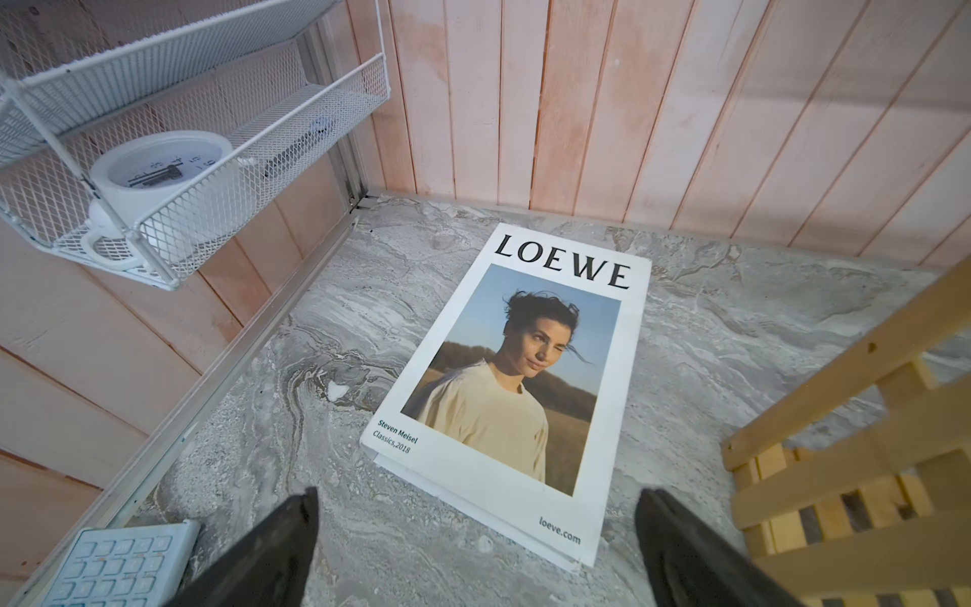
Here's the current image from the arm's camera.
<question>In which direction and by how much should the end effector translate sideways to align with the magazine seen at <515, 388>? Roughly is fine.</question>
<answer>Right: 1 inch.</answer>
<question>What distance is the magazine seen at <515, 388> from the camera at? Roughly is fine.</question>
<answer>About 10 inches.</answer>
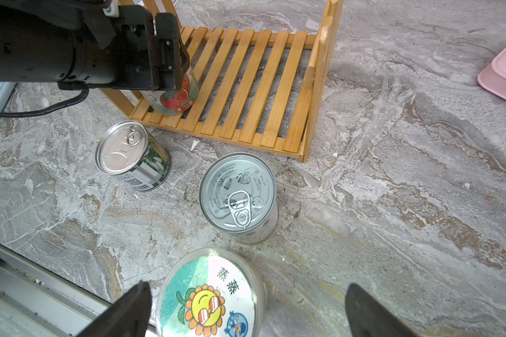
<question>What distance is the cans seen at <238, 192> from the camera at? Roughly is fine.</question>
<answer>About 8 inches.</answer>
